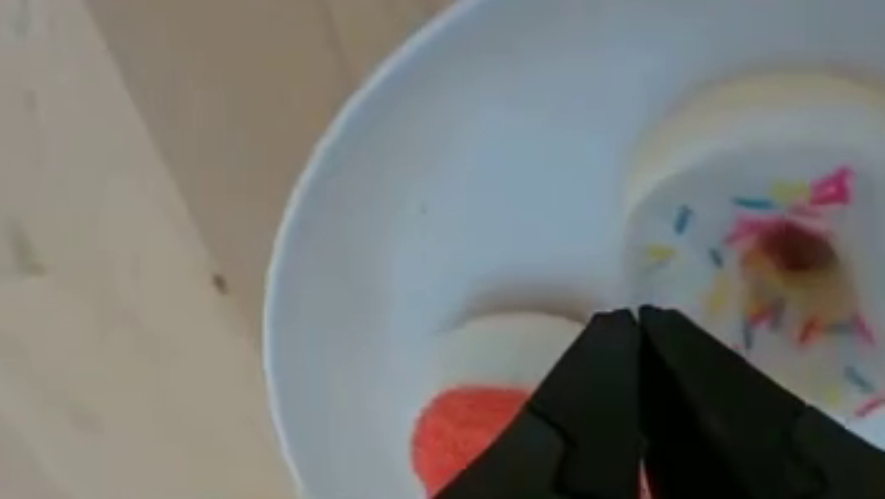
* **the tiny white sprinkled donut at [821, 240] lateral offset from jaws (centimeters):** right: 3.0
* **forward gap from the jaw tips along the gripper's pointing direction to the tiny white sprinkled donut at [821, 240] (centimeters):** 1.4
